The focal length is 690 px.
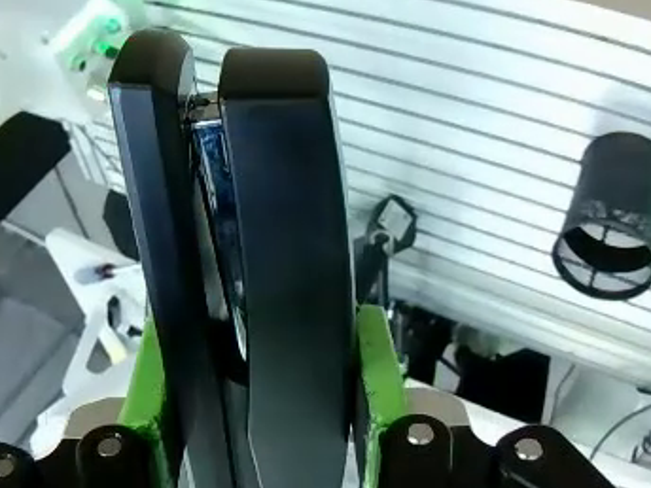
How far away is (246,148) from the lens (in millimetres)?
107

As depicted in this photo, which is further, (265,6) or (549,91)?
(265,6)

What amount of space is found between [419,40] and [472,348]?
0.408m

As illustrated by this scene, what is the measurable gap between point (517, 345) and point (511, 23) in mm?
403

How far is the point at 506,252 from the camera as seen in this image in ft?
2.162

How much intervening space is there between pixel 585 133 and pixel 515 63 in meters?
0.080

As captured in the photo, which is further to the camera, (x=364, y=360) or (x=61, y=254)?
(x=61, y=254)

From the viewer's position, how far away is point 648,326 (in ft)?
2.097

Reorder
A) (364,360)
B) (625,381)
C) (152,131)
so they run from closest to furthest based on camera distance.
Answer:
(152,131), (364,360), (625,381)

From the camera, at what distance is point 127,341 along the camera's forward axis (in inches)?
38.27

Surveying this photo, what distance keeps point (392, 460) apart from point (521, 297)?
62.5 centimetres

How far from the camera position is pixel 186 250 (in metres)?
0.113

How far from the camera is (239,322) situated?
0.123 m

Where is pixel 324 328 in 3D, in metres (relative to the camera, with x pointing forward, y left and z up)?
(0.122, 0.000, -0.015)

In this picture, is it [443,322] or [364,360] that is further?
[443,322]

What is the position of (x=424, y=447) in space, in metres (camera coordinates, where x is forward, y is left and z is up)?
(0.105, -0.016, -0.032)

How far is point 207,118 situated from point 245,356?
4.5cm

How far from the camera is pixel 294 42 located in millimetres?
585

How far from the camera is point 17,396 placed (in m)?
3.153

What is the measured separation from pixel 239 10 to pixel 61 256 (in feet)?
1.639

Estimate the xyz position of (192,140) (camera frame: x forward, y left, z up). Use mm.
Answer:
(109, 21, 17)

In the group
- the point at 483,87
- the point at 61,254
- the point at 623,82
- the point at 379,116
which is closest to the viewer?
the point at 623,82

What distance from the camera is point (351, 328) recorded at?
0.124 meters
